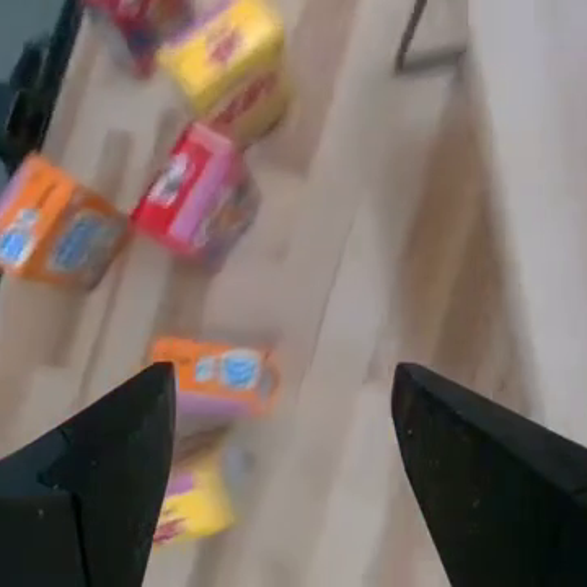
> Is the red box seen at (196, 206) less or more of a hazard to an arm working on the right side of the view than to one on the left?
less
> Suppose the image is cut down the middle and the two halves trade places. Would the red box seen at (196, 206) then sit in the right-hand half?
yes
